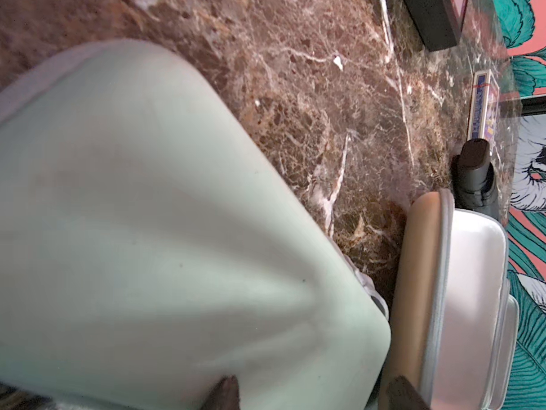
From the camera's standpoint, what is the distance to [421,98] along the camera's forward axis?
26.8 centimetres

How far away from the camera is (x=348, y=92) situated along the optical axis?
193mm

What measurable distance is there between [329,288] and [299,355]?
26mm

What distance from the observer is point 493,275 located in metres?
0.26

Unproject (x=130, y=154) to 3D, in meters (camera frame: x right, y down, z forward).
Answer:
(-0.032, -0.011, 0.075)

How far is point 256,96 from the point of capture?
0.478ft

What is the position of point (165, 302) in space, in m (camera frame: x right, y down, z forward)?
(-0.028, 0.024, 0.083)

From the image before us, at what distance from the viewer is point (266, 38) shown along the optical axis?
0.484ft

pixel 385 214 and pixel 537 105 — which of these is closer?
pixel 385 214

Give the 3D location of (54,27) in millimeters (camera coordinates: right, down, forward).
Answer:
(-62, -48, 97)

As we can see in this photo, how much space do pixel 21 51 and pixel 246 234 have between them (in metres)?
0.08

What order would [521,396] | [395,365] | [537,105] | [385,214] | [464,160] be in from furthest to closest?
1. [537,105]
2. [521,396]
3. [464,160]
4. [385,214]
5. [395,365]

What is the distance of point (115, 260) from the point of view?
0.08 m

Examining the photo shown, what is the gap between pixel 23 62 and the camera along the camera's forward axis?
93 mm

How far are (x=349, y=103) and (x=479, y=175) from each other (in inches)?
8.17

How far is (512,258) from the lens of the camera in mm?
652

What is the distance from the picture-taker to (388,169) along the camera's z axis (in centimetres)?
23.3

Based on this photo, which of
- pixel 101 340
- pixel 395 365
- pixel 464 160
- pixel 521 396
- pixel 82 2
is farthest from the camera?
pixel 521 396

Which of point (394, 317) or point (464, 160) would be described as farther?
point (464, 160)

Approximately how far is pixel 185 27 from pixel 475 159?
31.4 centimetres

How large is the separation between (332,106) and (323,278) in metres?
0.11

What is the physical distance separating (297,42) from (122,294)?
0.14 meters
